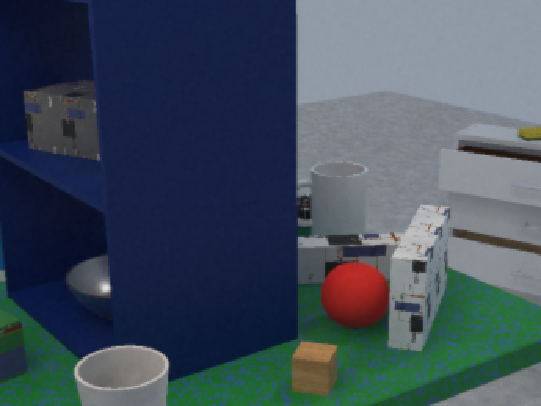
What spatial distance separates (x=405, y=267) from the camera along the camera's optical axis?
92.7 cm

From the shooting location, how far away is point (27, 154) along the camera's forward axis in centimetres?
99.4

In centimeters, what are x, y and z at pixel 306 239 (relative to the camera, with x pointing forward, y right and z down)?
(114.1, 4.5, 4.6)

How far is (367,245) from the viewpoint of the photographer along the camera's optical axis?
111.9 cm

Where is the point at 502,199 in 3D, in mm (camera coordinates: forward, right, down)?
(2590, 658, -8)

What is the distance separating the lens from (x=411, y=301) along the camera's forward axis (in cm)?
93.6

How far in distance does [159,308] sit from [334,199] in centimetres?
42.9

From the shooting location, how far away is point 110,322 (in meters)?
1.01

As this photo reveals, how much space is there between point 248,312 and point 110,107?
27.2cm

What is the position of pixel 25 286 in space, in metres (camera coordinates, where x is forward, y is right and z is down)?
(1.105, -0.301, 0.102)

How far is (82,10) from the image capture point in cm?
106.6

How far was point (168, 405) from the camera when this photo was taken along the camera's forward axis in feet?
2.79

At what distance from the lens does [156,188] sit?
83.1cm

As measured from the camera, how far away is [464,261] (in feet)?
9.05
